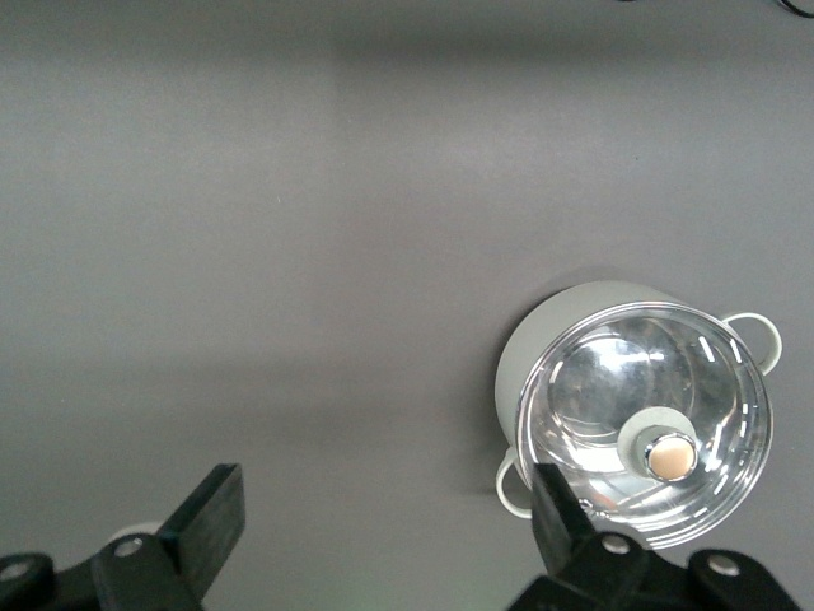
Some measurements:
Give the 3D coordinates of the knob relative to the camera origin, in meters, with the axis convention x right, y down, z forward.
(0.215, 0.122, 0.408)

